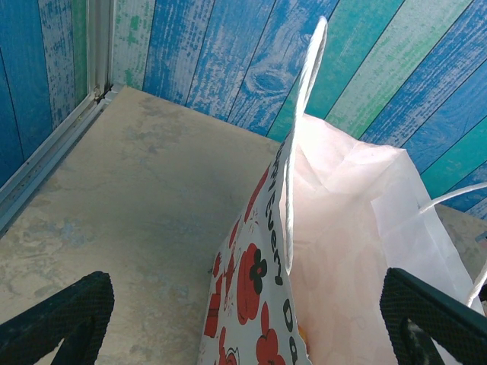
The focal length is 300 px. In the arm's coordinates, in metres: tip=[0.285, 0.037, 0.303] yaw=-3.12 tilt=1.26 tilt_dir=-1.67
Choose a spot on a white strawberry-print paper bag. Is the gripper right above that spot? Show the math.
White strawberry-print paper bag: pixel (338, 218)
Where the gripper would land: below the picture
Gap right in the picture ≈ 0.157 m
Gap up in the picture ≈ 0.160 m
Picture right, in the arm's axes = (cos(yaw), sin(yaw)) = (cos(-3.12), sin(-3.12)) = (-1.000, -0.022)
Picture up, in the arm's axes = (-sin(yaw), cos(yaw)) = (0.022, -1.000)
Move = gap right · picture right + gap up · picture up = 0.157 · (-1.000, -0.022) + 0.160 · (0.022, -1.000) = (-0.153, -0.163) m
New position = tip + move = (0.285, 0.037) + (-0.153, -0.163) = (0.132, -0.126) m
Length of the move = √((-0.153)² + (-0.163)²) = 0.224 m
Lined up (within 0.02 m)? 0.224 ≥ 0.02, so no
